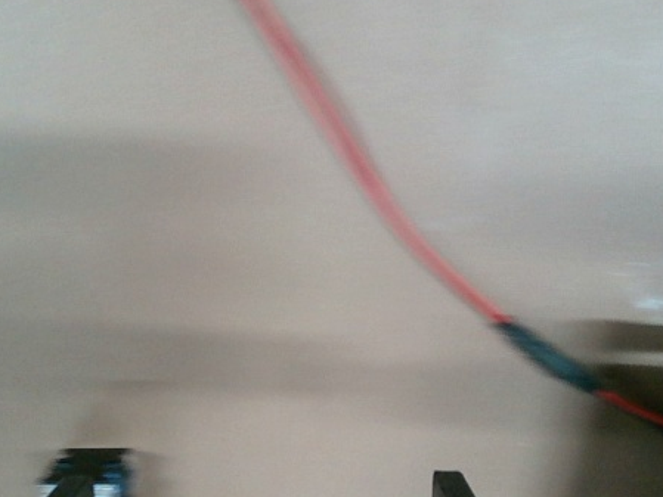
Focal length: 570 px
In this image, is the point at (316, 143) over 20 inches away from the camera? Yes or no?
No.

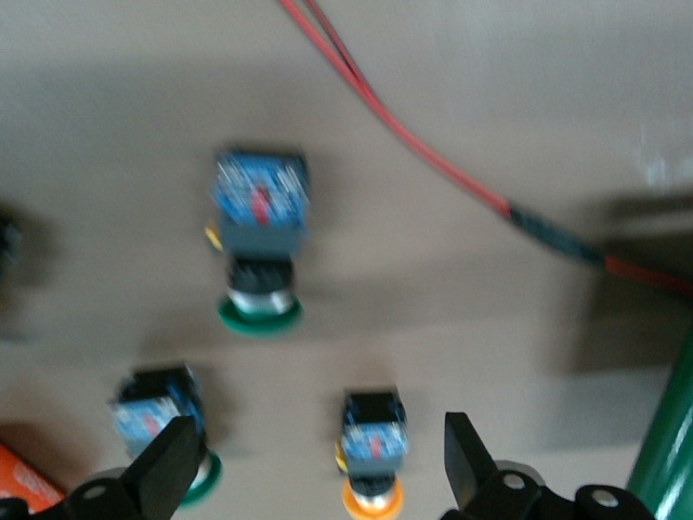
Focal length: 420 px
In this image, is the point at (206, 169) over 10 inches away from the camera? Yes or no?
No.

